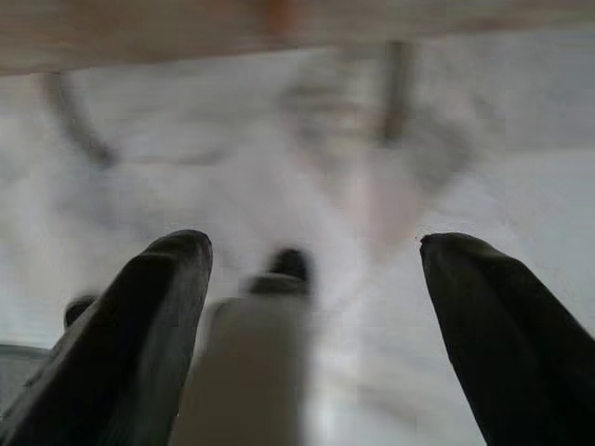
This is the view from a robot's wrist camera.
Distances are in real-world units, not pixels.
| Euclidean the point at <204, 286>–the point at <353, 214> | 56.1 centimetres |
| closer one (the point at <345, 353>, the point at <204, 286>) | the point at <204, 286> |
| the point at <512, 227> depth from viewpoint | 66.6 centimetres |
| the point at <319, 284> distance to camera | 64.1 centimetres |
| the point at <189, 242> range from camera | 9.0 centimetres |
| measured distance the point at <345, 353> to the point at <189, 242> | 60.5 centimetres |
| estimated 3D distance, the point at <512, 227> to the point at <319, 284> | 36.4 centimetres |
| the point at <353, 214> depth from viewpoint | 64.7 centimetres |
